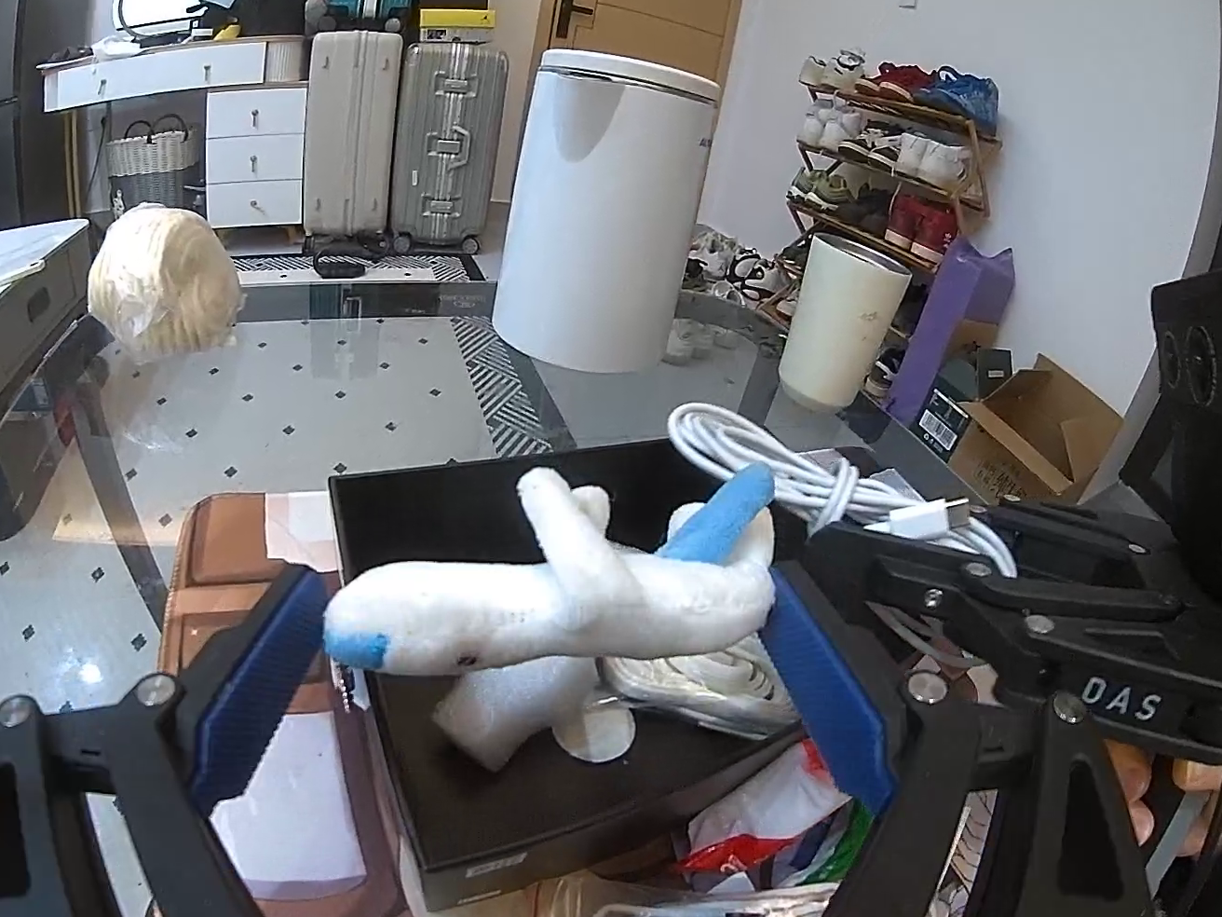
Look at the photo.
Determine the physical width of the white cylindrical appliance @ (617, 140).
It's about 13.2 centimetres across.
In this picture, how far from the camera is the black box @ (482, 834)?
I'd estimate 13.9 centimetres.
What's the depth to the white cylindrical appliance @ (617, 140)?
It's about 33.5 centimetres away.
